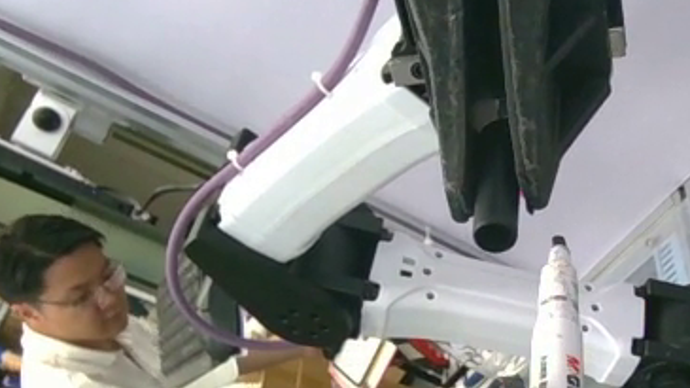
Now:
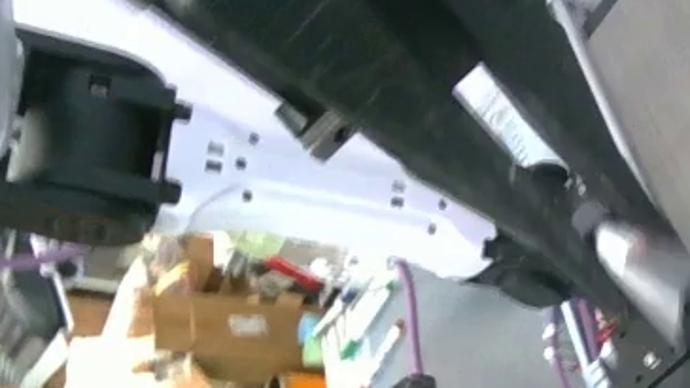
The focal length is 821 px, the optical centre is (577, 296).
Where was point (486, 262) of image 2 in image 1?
[636, 359]
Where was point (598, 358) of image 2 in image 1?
out of view
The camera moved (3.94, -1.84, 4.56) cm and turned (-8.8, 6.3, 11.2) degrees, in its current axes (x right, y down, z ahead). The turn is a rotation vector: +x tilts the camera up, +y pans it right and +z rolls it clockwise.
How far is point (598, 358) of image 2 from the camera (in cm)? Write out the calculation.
Match in image 1: out of view, so can't triangulate
Estimated depth ≈ 65.8 cm
